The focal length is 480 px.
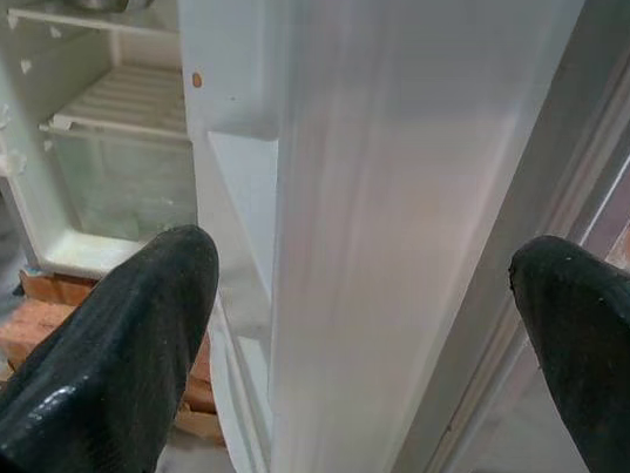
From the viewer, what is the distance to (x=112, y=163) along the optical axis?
0.807 m

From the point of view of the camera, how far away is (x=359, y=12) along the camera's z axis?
0.122 meters

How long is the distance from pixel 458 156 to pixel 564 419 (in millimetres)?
84

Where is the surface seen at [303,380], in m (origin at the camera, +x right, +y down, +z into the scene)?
(-0.005, 0.065, 0.217)

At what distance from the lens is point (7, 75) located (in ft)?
2.197

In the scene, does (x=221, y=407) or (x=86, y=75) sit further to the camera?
(x=86, y=75)

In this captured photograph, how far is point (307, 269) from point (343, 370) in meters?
0.062

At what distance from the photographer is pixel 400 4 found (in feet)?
0.390

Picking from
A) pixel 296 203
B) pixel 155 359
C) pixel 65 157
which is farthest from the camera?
pixel 65 157

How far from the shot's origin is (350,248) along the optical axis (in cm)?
17.0

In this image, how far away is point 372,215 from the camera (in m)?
0.160

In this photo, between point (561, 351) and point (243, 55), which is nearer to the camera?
point (561, 351)

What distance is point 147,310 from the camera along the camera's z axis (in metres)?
0.070

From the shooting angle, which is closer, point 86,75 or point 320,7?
point 320,7

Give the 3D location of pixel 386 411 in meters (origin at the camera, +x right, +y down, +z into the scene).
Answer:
(0.036, 0.088, 0.242)

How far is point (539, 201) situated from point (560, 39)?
51mm

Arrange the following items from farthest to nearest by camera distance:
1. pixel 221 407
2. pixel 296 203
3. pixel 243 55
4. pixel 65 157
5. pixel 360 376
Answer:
pixel 65 157, pixel 221 407, pixel 243 55, pixel 360 376, pixel 296 203

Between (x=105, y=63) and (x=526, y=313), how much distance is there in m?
0.967

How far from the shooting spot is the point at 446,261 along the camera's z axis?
6.90 inches

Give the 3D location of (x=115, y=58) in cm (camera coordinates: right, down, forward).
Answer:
(-38.4, -34.3, 91.9)

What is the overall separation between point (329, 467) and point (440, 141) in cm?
21.1

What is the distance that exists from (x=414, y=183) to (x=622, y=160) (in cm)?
5.9

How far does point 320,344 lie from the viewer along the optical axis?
0.202m
